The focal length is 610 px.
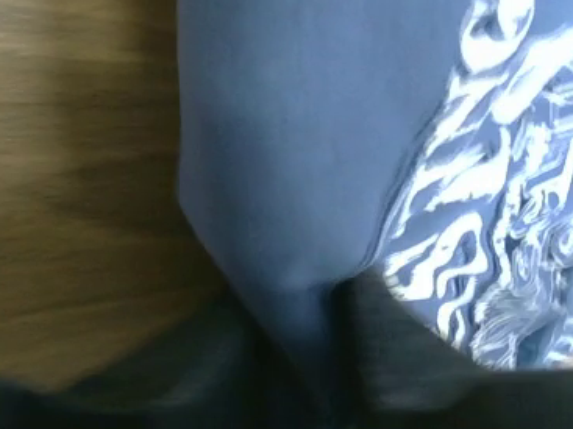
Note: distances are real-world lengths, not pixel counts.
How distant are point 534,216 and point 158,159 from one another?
11.8 cm

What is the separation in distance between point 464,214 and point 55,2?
10.8 cm

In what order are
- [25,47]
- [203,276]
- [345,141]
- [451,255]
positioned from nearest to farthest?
[25,47] < [345,141] < [203,276] < [451,255]

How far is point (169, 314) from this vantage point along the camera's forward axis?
13.9cm

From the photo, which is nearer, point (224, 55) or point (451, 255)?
point (224, 55)

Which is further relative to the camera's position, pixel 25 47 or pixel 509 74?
pixel 509 74

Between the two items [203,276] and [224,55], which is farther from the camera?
[203,276]

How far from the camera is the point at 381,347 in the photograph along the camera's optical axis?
0.285 ft

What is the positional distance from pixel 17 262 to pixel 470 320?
0.127m

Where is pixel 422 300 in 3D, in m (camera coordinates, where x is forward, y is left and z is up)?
(0.162, -0.037, -0.023)

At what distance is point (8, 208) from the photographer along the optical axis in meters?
0.103

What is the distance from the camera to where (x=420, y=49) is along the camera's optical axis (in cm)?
12.3

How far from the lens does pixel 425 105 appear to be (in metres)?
0.129

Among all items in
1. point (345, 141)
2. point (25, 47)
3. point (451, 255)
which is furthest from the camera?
point (451, 255)

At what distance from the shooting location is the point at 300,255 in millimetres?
116

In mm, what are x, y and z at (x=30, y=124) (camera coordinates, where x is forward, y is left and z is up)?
(99, 40, 14)

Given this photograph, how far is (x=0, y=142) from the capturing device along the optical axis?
97mm

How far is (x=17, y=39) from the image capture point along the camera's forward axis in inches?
3.63

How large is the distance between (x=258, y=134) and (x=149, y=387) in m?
0.051

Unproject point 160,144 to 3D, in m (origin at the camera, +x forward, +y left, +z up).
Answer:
(0.117, 0.024, 0.013)

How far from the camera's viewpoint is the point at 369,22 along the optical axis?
11.4 cm

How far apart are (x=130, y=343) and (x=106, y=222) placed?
3.2 cm

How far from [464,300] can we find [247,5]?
112 millimetres
